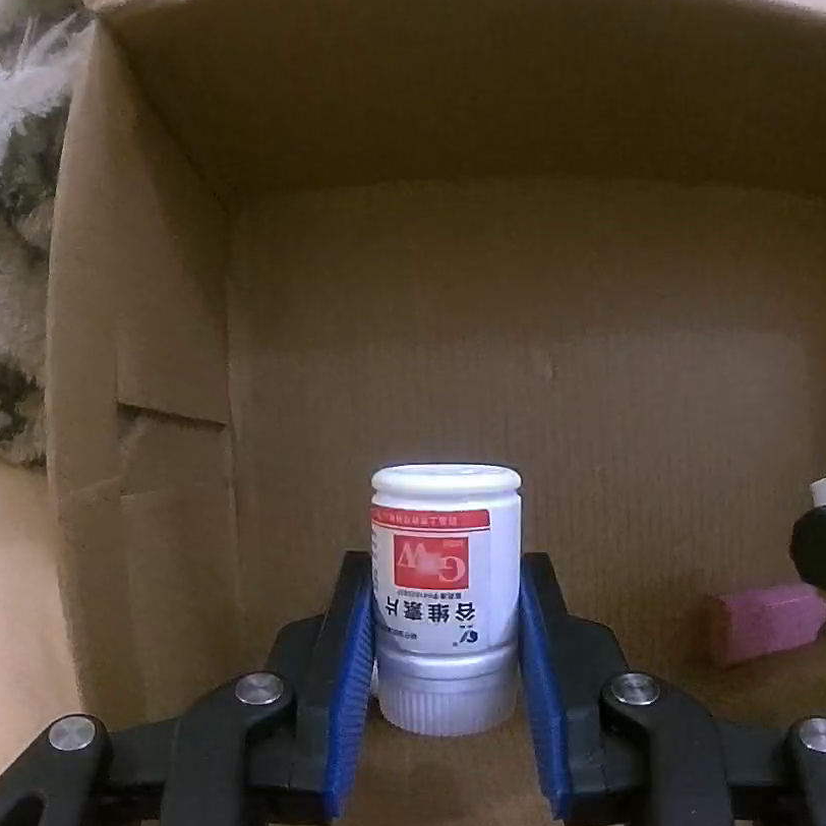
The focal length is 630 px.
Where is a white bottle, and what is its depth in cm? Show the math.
Position in the image: (444, 523)
Edges: (374, 600), (517, 600)
Size in the image = 517 − 374 = 143 px
True size ≈ 2.4 cm
Depth = focal length × true size ÷ size in the image = 630 × 2.4 ÷ 143 = 10.6 cm
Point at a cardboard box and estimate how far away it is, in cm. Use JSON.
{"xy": [580, 123], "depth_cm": 16.8}
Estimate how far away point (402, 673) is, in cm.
10.0
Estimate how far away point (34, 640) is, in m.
0.185
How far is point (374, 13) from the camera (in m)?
0.114
